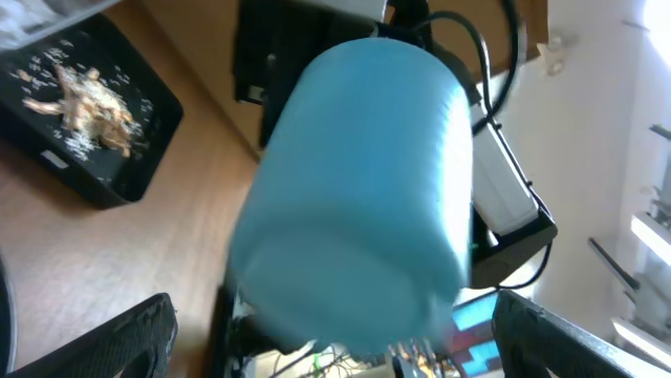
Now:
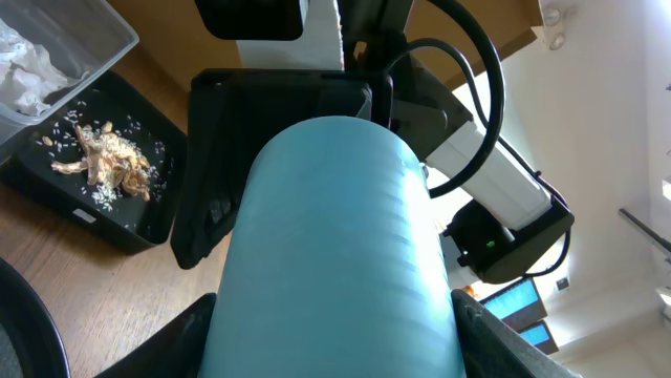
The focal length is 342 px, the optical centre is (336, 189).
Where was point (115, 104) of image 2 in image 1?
[104, 52]
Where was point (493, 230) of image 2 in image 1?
[479, 233]
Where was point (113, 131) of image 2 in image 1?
[99, 80]
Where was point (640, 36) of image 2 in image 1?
[632, 74]
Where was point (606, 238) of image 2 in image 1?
[573, 264]
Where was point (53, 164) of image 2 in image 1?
[26, 100]
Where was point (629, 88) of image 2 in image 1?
[615, 123]
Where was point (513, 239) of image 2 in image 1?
[496, 244]
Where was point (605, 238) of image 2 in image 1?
[572, 264]
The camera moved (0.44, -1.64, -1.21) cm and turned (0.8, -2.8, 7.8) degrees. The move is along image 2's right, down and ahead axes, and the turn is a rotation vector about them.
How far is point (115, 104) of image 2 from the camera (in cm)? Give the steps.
In image 1: (104, 52)
Lens distortion: small
Corrected for the turn = (104, 52) rotated by (-0.8, 2.8, -7.8) degrees = (113, 92)
Disparity in y = 92 − 104 = -12 px
Pixels from centre = 92 − 189 = -97 px
Depth = (focal length × move down − pixels from centre × move ahead) / disparity = (342 × (-1.64) − (-97) × (-1.21)) / (-12) = (-560.88 − 117.37) / (-12) = -678.25 / (-12) = 56.5 cm
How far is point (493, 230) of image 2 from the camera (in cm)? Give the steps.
In image 1: (479, 233)
Lens distortion: small
Corrected for the turn = (479, 233) rotated by (-0.8, 2.8, -7.8) degrees = (504, 217)
Disparity in y = 217 − 230 = -13 px
Pixels from centre = 217 − 189 = 28 px
Depth = (focal length × move down − pixels from centre × move ahead) / disparity = (342 × (-1.64) − 28 × (-1.21)) / (-13) = (-560.88 − (-33.88)) / (-13) = -527 / (-13) = 40.5 cm
